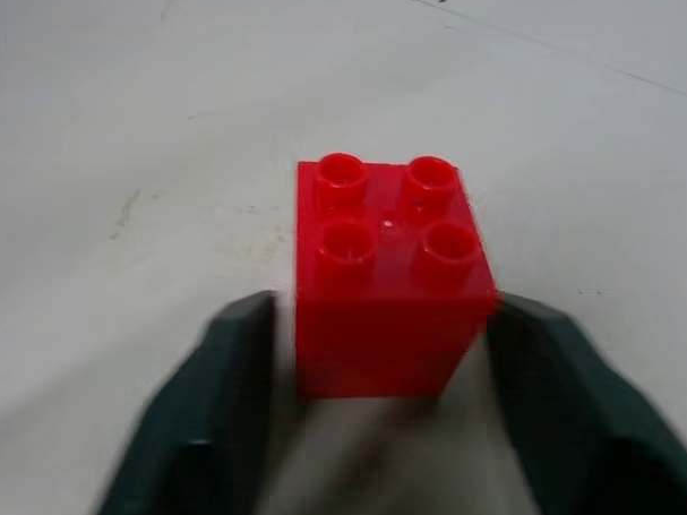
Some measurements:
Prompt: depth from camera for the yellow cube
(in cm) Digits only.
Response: not in view

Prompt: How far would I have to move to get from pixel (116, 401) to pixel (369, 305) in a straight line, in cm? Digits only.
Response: 5.9

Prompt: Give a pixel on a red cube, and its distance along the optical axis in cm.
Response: (387, 283), 7.2 cm

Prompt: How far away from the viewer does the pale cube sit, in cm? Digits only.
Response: not in view

